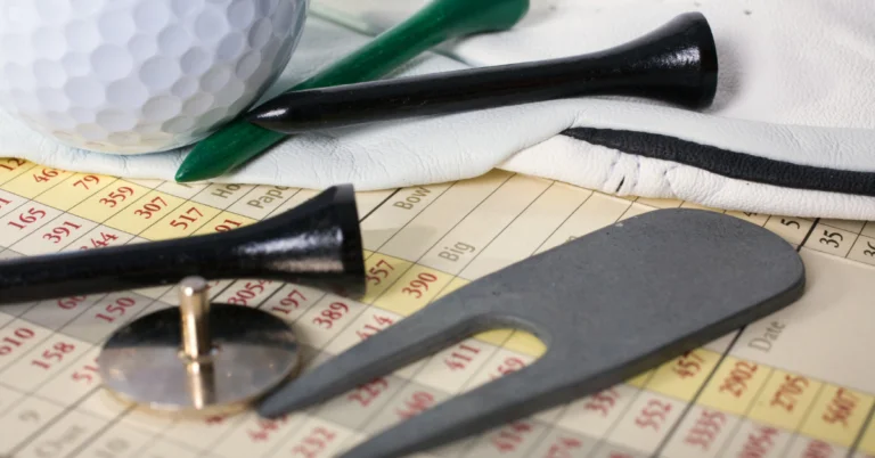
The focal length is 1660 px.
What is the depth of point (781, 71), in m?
0.234
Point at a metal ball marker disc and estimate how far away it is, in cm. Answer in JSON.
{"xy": [199, 357], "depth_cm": 18.4}
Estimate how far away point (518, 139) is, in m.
0.222
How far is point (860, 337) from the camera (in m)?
0.194
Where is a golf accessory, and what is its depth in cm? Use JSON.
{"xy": [513, 84], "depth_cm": 22.4}
